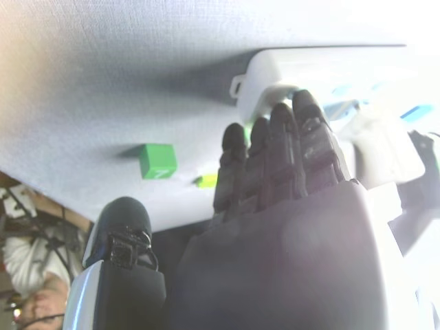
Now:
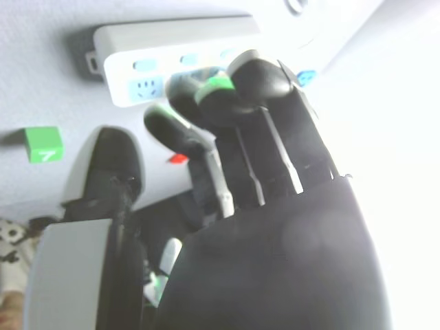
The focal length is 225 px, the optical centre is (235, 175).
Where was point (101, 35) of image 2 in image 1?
[261, 58]
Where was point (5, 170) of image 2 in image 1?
[112, 177]
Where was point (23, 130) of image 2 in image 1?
[144, 145]
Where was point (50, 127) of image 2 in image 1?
[167, 145]
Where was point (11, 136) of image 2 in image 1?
[130, 150]
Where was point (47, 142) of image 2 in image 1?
[164, 160]
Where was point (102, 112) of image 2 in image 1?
[216, 134]
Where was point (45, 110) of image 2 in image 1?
[170, 129]
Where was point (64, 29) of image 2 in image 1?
[228, 51]
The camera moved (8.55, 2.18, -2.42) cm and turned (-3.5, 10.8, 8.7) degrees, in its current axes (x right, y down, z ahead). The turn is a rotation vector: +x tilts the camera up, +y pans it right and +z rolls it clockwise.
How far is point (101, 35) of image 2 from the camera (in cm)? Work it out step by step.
Match in image 1: (261, 58)
Lens distortion: small
Without the rotation = (261, 58) rotated by (3.5, -10.8, -8.7) degrees = (199, 40)
Parallax in x = 199 - 101 = 98 px
Pixels from centre = 199 - 235 = -36 px
Depth = (focal length * move right - pixels from centre * move ahead) / parallax = (225 * 8.55 - (-36) * (-2.42)) / 98 = (1923.75 - 87.12) / 98 = 1836.63 / 98 = 18.7 cm
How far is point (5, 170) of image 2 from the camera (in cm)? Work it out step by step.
Match in image 1: (112, 177)
Lens distortion: too large to triangulate
Depth ≈ 29.1 cm
